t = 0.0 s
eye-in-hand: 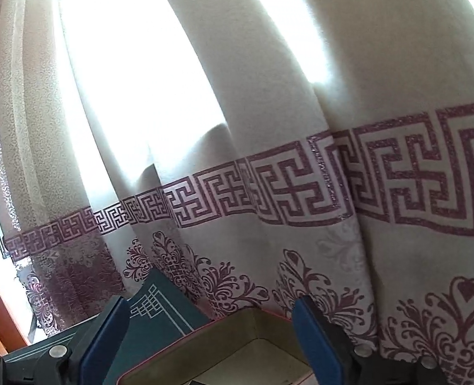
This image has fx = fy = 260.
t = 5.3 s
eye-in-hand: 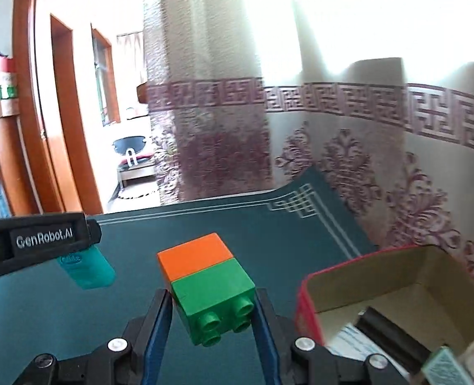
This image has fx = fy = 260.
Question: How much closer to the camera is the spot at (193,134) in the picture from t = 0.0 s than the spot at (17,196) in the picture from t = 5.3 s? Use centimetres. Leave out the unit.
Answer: 64.7

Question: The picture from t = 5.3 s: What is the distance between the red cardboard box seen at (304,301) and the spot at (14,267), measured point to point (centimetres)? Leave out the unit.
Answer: 17.3

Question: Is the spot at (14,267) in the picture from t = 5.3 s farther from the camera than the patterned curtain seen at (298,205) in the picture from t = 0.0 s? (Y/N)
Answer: N

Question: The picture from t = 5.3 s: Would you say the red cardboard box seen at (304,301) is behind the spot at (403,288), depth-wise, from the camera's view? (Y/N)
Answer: N

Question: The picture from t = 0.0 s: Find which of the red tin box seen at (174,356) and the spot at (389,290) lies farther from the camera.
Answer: red tin box seen at (174,356)

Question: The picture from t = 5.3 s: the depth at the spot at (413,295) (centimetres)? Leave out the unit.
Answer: 21.1

